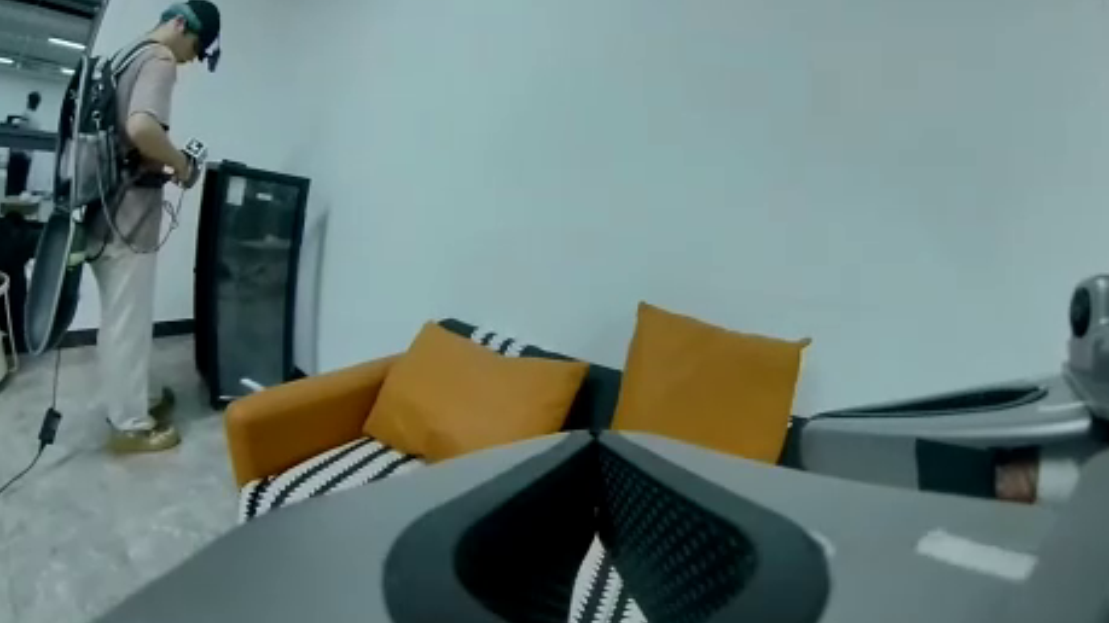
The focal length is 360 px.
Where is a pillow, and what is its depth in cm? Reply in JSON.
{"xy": [713, 387], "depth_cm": 74.5}
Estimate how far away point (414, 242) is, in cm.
124.1
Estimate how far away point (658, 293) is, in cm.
97.3
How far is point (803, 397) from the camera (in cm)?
85.3
